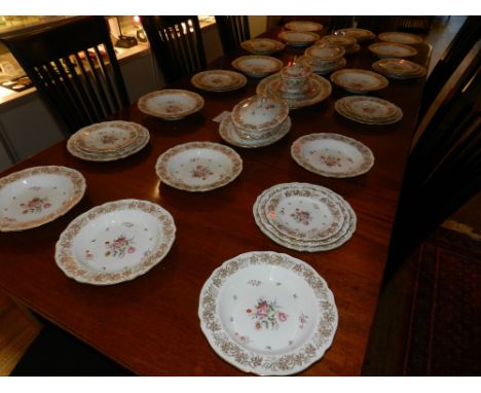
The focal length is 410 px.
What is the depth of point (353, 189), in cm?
102.5
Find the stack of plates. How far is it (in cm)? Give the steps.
Position in the image: (304, 216)
Edge pixels: (253, 207), (355, 226)
Size in the image = √((355 - 253)² + (226 - 207)²) = 104 px
Actual size ≈ 23.8 cm
Distance = focal length × actual size / size in the image = 410 × 23.8 / 104 = 93.8 cm
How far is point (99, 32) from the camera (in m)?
1.34
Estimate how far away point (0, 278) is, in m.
0.79
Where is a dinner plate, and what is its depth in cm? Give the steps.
Position in the image: (267, 313)
Edge pixels: (200, 294), (334, 332)
Size in the image = √((334 - 200)² + (332 - 294)²) = 139 px
Actual size ≈ 25.7 cm
Distance = focal length × actual size / size in the image = 410 × 25.7 / 139 = 75.8 cm
